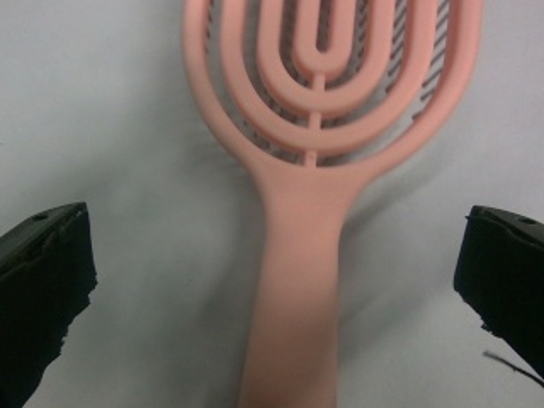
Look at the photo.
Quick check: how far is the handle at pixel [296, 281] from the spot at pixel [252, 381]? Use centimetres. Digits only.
2.9
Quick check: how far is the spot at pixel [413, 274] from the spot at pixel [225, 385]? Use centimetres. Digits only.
7.1
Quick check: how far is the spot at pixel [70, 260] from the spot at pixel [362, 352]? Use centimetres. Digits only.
9.2
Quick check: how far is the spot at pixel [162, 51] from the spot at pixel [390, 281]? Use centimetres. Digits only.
11.1
